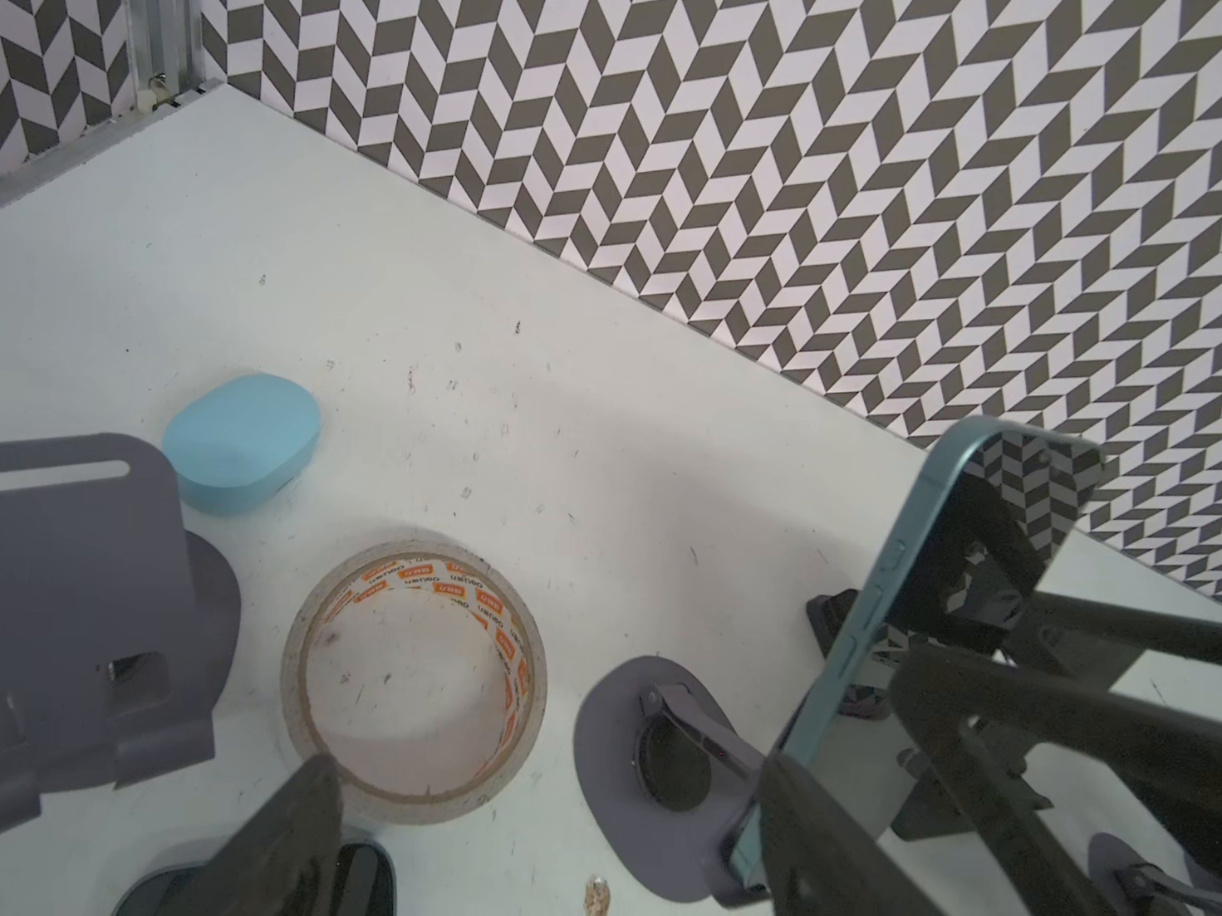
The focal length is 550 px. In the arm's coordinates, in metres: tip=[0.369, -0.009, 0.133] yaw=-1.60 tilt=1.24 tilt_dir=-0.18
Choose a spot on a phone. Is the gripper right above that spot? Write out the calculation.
Phone: pixel (1007, 477)
Where the gripper would land: (394, 889)
Error right in the picture: about 0.114 m
Error up in the picture: about 0.068 m
Picture right, in the arm's axes = (cos(yaw), sin(yaw)) = (cos(-1.60), sin(-1.60)) = (-0.029, -1.000)
Picture up, in the arm's axes = (-sin(yaw), cos(yaw)) = (1.000, -0.029)
Move = error right * picture right + error up * picture up = 0.114 * (-0.029, -1.000) + 0.068 * (1.000, -0.029) = (0.065, -0.116) m
New position = tip + move = (0.369, -0.009) + (0.065, -0.116) = (0.434, -0.125) m
Length of the move = sqrt(0.065^2 + (-0.116)^2) = 0.133 m
Lined up (within 0.02 m)? 0.133 >= 0.02, so no
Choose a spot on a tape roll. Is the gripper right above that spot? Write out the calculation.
Tape roll: pixel (414, 613)
Where the gripper would land: (394, 889)
Error right in the picture: about -0.004 m
Error up in the picture: about 0.087 m
Picture right, in the arm's axes = (cos(yaw), sin(yaw)) = (cos(-1.60), sin(-1.60)) = (-0.029, -1.000)
Picture up, in the arm's axes = (-sin(yaw), cos(yaw)) = (1.000, -0.029)
Move = error right * picture right + error up * picture up = -0.004 * (-0.029, -1.000) + 0.087 * (1.000, -0.029) = (0.087, 0.001) m
New position = tip + move = (0.369, -0.009) + (0.087, 0.001) = (0.456, -0.008) m
Length of the move = sqrt(0.087^2 + 0.001^2) = 0.087 m
Lined up (within 0.02 m)? 0.087 >= 0.02, so no
